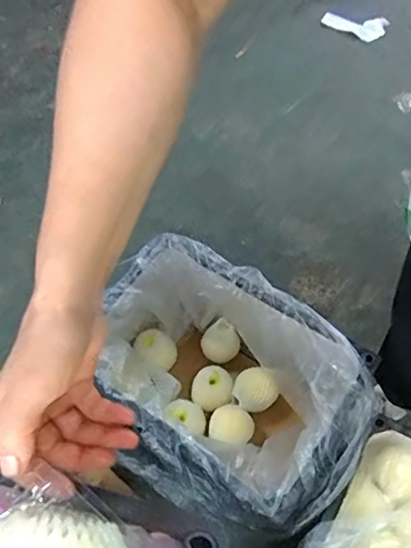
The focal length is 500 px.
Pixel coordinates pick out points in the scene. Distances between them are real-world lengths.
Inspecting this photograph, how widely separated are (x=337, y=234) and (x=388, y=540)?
0.831m

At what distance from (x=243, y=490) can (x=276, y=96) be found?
3.992 ft

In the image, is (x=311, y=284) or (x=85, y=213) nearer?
(x=85, y=213)

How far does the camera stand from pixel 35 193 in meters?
1.440

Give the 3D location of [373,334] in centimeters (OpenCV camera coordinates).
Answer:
(41.7, 15.4, 121.8)

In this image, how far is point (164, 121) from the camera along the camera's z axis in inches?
13.29

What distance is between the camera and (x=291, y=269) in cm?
129.1

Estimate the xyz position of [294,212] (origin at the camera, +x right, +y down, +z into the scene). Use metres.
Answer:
(0.249, -0.163, 1.414)

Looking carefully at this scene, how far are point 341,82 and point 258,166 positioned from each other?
457mm

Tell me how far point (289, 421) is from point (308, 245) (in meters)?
0.502

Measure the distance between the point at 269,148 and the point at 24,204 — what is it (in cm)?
70.7

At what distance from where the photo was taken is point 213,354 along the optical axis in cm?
109.8

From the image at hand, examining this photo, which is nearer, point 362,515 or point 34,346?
point 34,346

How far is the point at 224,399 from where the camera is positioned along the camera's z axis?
1025 millimetres

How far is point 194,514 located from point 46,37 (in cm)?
162.6

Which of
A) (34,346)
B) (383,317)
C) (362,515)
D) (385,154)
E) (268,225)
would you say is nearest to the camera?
(34,346)

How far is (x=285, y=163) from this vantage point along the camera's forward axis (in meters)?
1.502

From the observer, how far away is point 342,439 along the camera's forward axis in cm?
79.2

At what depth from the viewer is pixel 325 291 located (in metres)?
1.256

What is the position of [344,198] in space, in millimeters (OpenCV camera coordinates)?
(397, -208, 1450)

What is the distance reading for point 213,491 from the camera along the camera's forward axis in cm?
77.6

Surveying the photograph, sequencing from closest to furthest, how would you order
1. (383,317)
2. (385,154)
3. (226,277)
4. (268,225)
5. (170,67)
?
(170,67), (226,277), (383,317), (268,225), (385,154)

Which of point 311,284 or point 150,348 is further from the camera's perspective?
point 311,284
